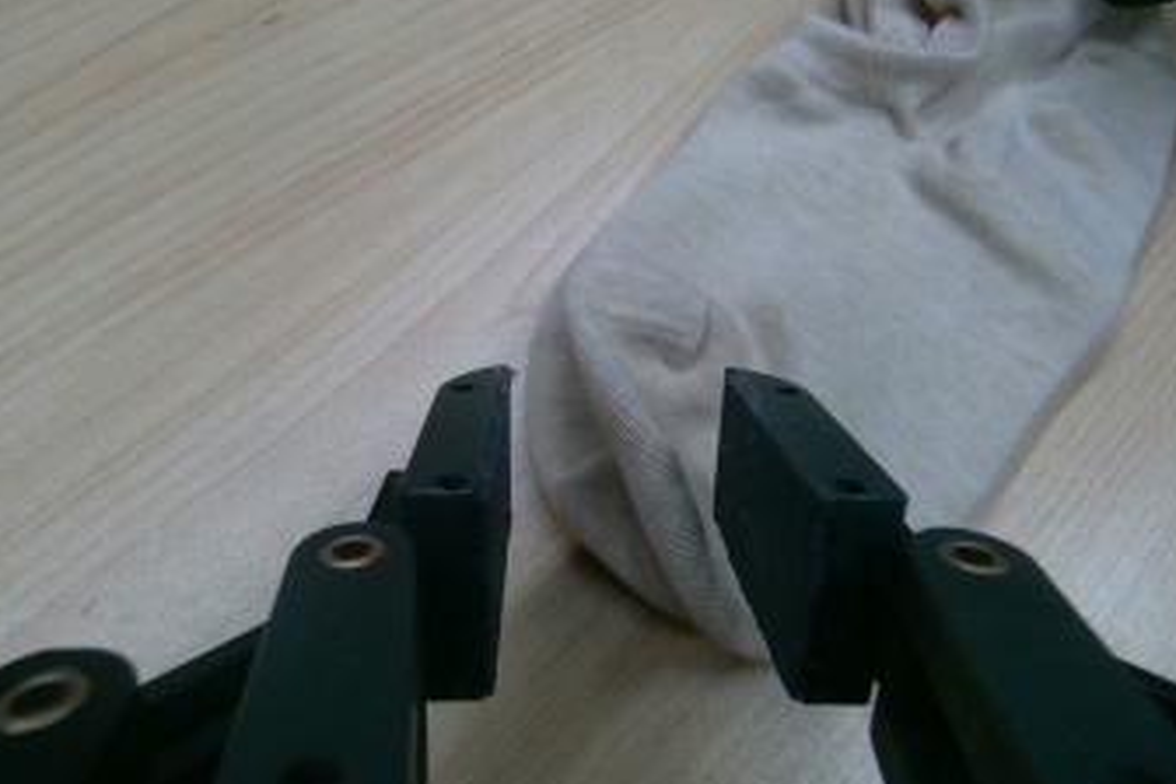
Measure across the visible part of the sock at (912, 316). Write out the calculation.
Real size ≈ 8.9 cm
Endpoints: (694, 135), (1038, 421)
Apparent size = √((1038 - 694)² + (421 - 135)²) = 447 px
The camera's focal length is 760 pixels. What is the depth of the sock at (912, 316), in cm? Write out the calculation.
Distance = focal length × real size / apparent size = 760 × 8.9 / 447 = 15.1 cm
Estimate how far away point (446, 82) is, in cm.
18.1
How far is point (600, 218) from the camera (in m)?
0.16
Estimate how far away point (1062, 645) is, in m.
0.06
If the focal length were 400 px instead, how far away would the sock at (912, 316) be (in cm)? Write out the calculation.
Distance = focal length × real size / apparent size = 400 × 8.9 / 447 = 8.0 cm
